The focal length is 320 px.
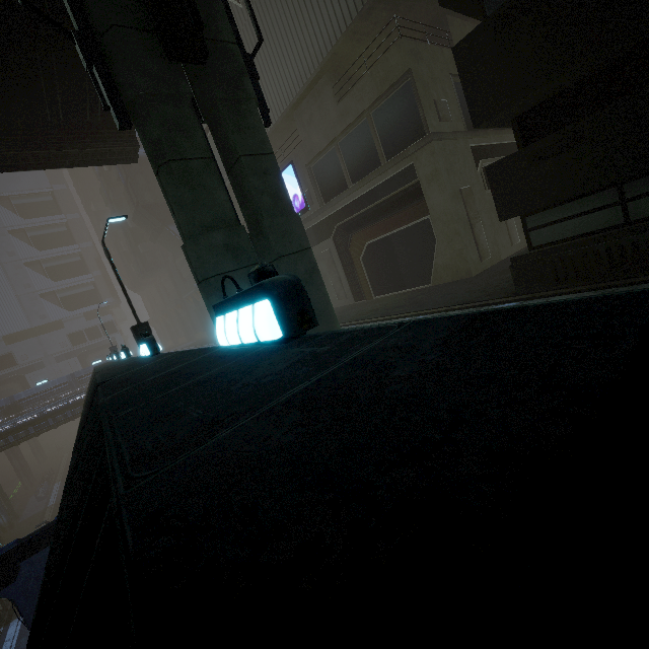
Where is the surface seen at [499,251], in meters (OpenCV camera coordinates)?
(8.68, -3.60, 16.09)

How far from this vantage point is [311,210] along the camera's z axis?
20875 mm

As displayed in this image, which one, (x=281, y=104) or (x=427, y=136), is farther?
(x=281, y=104)

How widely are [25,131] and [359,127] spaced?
45.1 feet

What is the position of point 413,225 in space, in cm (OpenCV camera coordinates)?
(433, -483, 1584)

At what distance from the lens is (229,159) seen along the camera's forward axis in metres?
5.67

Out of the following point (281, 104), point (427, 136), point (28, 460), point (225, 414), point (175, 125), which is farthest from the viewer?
point (28, 460)

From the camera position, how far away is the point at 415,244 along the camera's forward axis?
16.1m

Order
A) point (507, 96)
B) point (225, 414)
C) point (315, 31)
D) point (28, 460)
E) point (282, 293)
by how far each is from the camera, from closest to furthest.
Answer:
1. point (225, 414)
2. point (282, 293)
3. point (507, 96)
4. point (315, 31)
5. point (28, 460)

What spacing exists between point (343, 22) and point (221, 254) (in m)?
16.2

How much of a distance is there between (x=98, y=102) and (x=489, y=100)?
13180 millimetres

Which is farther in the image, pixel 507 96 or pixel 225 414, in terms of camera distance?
pixel 507 96

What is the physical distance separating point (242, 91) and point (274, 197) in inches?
70.1

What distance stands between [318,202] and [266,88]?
7.77 m

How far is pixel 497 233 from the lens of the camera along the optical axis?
16156 mm

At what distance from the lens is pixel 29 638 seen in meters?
1.59

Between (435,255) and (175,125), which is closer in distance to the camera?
(175,125)

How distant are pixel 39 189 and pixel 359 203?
7234 cm

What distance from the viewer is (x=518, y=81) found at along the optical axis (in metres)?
7.41

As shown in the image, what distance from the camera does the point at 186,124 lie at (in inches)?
194

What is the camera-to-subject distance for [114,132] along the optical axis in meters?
13.6

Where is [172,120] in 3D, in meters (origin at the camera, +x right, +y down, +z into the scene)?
(-2.25, -3.03, 4.82)

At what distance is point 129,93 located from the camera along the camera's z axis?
181 inches
